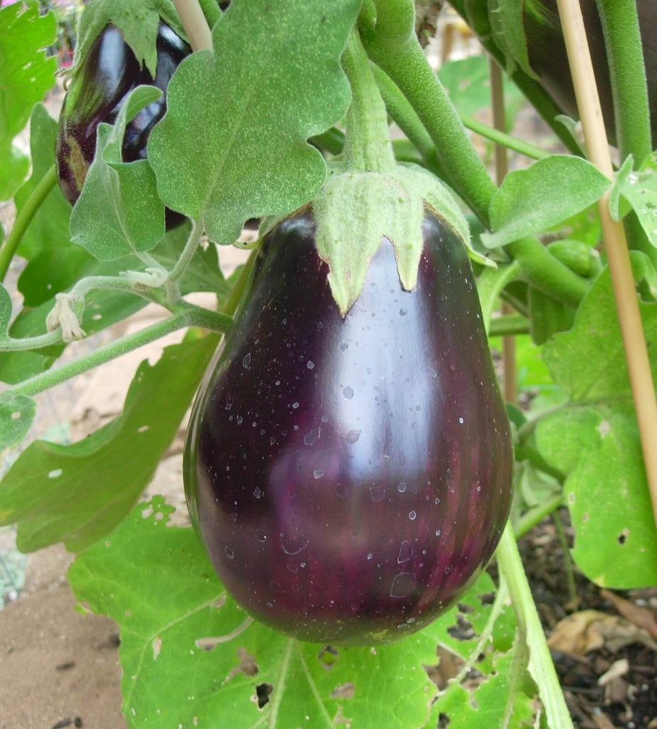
Quick check: the ripe eggplant @ [350, 445] wider than 240 mm?
(A) No
(B) Yes

A

Determine the length of the green calyx @ [374, 194].
(A) 184 mm
(B) 90 mm
(C) 376 mm
(D) 44 mm

B

Tell me the distance from the viewpoint to the green calyx @ [374, 194].
(A) 589 mm
(B) 399 mm
(C) 270 mm

B

Tell me which of the plant stem @ [122, 347] and the bamboo stake @ [500, 178] sits nearer to the lens.
(A) the plant stem
(B) the bamboo stake

A

